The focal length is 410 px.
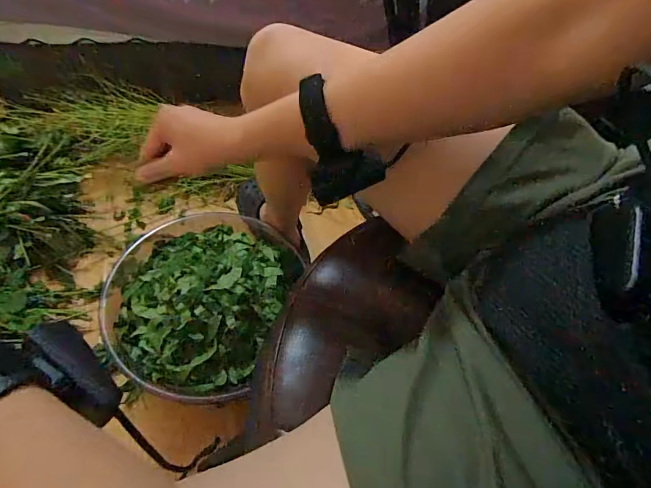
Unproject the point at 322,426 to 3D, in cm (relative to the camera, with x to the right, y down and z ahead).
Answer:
(-0.3, 14.5, 32.5)

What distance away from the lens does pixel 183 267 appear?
0.699 m

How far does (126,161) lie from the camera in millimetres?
988

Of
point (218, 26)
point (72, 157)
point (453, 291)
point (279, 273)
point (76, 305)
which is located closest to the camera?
point (453, 291)

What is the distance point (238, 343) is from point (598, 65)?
22.29 inches

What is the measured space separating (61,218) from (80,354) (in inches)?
28.82

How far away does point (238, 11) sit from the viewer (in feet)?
3.338

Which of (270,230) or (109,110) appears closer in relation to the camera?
(270,230)

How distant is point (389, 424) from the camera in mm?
295

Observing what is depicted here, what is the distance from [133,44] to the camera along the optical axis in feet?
3.341

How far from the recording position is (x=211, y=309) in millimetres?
641

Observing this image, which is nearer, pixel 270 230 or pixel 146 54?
pixel 270 230

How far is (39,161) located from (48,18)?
1.121 feet

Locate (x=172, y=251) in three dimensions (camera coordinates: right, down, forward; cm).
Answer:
(-28.2, 1.5, 73.7)

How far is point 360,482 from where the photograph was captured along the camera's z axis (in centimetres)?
26.0

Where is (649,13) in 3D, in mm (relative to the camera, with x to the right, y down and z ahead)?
(192, -137, 254)

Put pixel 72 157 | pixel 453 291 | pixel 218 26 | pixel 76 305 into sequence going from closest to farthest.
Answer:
pixel 453 291
pixel 76 305
pixel 72 157
pixel 218 26

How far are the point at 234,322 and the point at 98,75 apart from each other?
2.543 feet

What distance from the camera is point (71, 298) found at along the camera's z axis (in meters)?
0.804

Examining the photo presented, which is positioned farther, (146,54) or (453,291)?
(146,54)

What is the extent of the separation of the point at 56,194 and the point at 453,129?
0.842m

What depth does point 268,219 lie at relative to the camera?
823 mm

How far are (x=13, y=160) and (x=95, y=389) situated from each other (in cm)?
87.3
